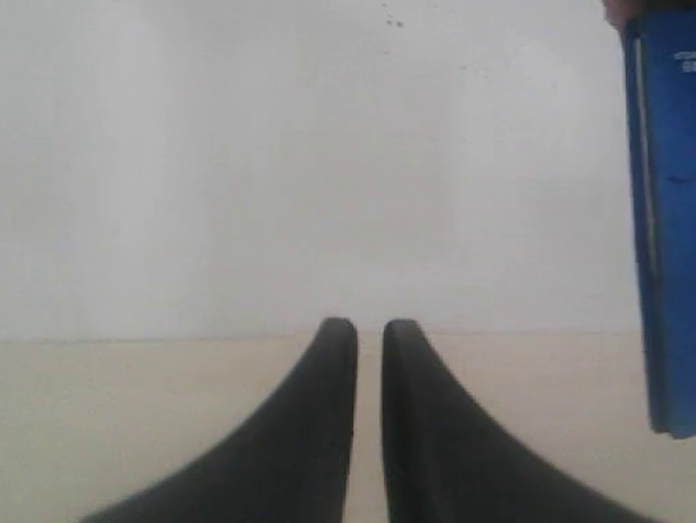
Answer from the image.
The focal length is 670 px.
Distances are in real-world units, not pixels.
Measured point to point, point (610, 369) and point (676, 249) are 14.0 inches apart.
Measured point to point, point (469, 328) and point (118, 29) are 18.1 inches apart.
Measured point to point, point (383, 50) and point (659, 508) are 17.4 inches apart.
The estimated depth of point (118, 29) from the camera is 24.9 inches.
